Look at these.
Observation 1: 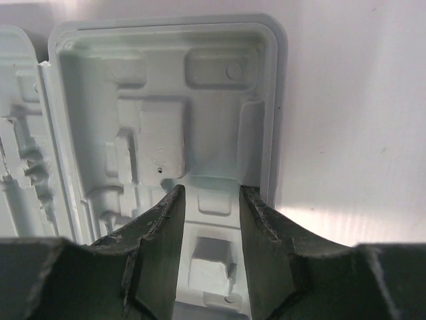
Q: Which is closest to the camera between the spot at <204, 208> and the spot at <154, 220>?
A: the spot at <154, 220>
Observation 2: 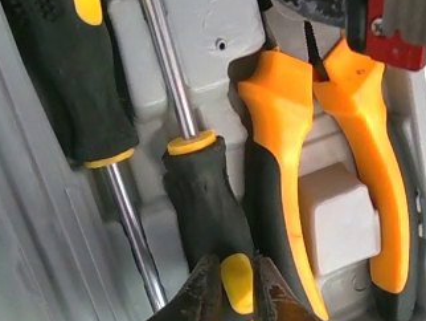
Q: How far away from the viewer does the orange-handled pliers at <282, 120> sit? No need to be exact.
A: 150 mm
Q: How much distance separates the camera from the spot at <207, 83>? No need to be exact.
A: 143 mm
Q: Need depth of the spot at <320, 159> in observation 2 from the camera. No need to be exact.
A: 173 mm
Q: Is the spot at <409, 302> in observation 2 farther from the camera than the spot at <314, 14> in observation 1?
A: yes
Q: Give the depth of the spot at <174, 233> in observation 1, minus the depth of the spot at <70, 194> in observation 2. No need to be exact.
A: -34 mm
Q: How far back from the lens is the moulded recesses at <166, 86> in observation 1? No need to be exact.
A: 140 mm
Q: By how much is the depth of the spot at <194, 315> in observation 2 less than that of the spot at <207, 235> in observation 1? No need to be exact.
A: 66 mm
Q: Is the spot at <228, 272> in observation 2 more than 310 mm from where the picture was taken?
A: no
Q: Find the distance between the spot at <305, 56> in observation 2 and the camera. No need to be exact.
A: 154 mm
